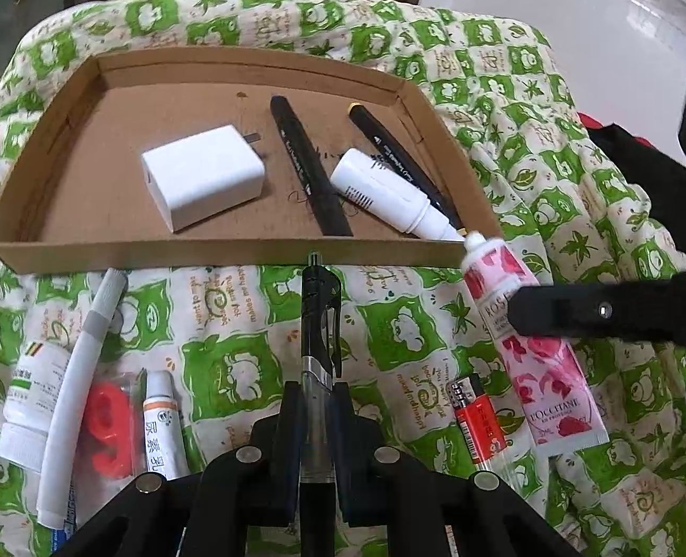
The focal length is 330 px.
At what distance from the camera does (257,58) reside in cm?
23.5

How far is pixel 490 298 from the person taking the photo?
0.404 ft

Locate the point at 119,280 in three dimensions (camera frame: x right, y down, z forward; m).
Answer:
(-0.114, -0.001, 0.138)

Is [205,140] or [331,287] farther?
[205,140]

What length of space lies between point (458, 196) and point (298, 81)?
0.180 m

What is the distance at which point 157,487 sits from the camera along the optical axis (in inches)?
2.18

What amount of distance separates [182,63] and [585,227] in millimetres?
358

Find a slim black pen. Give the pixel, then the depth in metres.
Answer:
(318, 365), 0.110 metres

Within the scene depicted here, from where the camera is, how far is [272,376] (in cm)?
14.3

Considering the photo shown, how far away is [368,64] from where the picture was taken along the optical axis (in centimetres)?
27.3

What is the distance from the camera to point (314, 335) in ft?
0.382

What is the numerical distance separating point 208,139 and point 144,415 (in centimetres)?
14.7

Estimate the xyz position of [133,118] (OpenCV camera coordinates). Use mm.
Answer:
(-157, -129, 190)

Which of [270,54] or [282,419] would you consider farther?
[270,54]

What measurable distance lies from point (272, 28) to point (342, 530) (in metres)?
0.347

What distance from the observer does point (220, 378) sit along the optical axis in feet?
0.441

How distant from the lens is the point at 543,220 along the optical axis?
0.229m

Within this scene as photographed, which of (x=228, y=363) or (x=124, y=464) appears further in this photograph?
(x=228, y=363)
